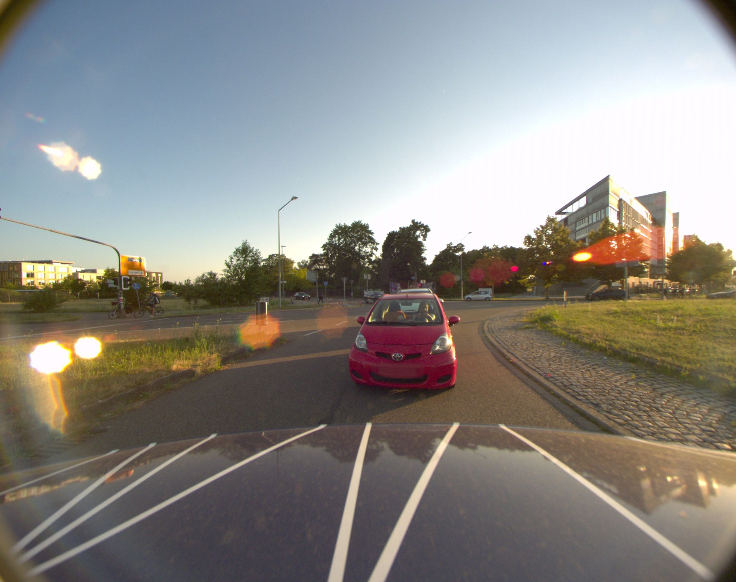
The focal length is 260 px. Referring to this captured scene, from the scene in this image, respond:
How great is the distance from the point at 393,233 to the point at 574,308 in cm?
4278

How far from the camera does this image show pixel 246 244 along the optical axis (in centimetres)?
3017

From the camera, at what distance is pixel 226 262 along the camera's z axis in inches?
1165

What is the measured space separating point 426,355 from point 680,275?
77269 mm

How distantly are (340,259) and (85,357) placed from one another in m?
61.0

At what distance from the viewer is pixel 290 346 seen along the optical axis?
802cm

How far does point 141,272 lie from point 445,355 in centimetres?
2517

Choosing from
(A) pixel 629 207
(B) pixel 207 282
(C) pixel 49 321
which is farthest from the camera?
(A) pixel 629 207

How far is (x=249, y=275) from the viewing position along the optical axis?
99.9 feet

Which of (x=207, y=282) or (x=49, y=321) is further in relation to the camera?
(x=207, y=282)

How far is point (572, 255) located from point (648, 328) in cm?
3602

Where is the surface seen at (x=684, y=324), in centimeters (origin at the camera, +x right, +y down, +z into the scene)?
(1033, 100, 846)

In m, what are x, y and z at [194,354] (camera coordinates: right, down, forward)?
(-3.96, 1.38, 5.85)

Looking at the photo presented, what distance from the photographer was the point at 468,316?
589 inches

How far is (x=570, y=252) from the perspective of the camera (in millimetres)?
37111

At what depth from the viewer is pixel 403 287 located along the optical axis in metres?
53.2

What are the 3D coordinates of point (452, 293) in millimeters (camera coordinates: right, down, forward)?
(17919, -39, 55699)

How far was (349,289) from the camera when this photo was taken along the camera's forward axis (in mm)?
59716

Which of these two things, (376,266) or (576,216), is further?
(576,216)

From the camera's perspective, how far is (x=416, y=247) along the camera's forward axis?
50.1 metres

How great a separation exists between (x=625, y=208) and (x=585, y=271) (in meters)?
54.2

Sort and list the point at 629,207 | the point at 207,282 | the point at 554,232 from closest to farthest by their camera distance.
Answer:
the point at 207,282 → the point at 554,232 → the point at 629,207

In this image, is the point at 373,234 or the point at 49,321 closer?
the point at 49,321
